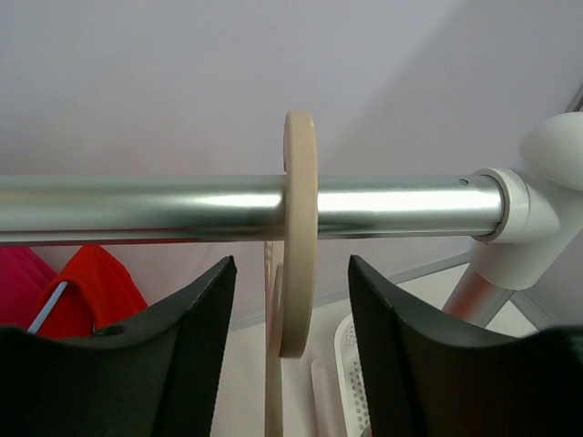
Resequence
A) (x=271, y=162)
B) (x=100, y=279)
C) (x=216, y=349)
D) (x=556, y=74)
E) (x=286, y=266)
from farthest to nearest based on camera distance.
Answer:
(x=556, y=74) → (x=271, y=162) → (x=100, y=279) → (x=216, y=349) → (x=286, y=266)

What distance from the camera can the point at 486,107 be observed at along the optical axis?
54.9 cm

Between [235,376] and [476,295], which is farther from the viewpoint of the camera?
[235,376]

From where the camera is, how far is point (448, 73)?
1.564 feet

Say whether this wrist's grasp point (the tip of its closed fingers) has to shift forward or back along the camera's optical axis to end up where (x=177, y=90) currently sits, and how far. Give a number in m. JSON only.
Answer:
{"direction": "forward", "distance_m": 0.213}

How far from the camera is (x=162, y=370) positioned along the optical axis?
0.232 feet

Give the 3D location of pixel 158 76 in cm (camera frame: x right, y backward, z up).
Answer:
(-13.3, -34.7, 14.3)

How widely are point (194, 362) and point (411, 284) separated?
29.07 inches

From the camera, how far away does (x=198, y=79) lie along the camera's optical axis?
0.363m

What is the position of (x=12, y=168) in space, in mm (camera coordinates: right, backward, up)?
(-283, -353, 53)

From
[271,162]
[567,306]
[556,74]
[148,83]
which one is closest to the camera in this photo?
[148,83]

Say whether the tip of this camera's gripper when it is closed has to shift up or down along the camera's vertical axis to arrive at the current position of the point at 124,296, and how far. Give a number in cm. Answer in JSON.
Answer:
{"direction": "down", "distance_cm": 5.6}

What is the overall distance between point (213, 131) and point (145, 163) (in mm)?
85

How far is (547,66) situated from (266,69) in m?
0.455

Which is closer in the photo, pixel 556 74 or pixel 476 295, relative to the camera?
pixel 476 295

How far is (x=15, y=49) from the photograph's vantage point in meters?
0.295

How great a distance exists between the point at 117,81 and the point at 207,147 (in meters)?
0.115

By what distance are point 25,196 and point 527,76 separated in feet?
2.149

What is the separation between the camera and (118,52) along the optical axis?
32.2 centimetres

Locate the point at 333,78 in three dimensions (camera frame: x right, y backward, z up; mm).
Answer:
(46, -419, 169)

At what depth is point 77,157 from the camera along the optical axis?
0.368m

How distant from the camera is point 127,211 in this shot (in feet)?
0.307

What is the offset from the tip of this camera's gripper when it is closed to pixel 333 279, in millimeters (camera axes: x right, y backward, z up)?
(80, -557, -99)

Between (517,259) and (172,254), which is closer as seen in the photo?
(517,259)

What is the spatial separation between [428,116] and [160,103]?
36.5cm

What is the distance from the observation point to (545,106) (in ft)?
1.980

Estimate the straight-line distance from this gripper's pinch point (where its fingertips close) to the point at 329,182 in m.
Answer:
0.054
